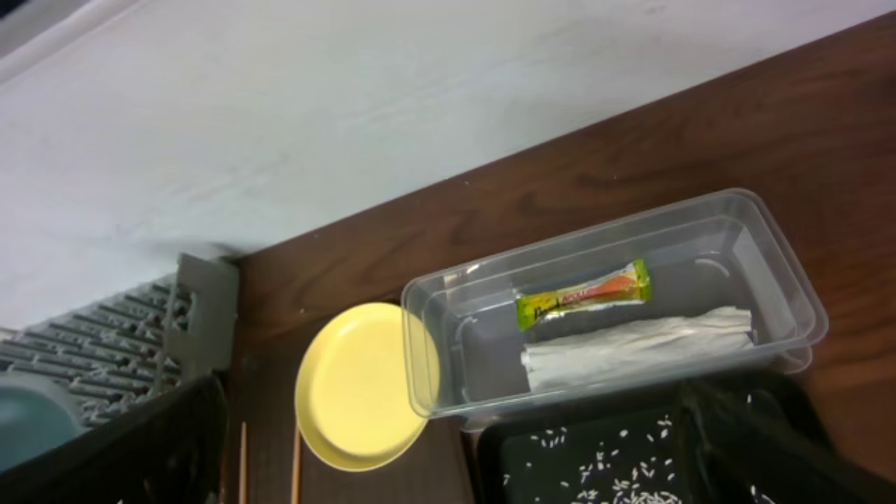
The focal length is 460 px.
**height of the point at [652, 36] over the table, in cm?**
9.9cm

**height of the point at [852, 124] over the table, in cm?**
0.0cm

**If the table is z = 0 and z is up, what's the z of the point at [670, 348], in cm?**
2.3cm

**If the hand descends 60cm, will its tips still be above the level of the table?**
no

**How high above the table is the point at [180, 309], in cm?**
7.9cm

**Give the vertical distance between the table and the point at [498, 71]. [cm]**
13.5cm

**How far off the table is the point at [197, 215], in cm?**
11.9cm

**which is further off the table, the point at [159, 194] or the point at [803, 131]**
the point at [159, 194]

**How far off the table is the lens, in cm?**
47.1cm

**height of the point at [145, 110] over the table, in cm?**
26.9cm

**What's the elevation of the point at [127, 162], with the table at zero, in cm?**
22.7cm

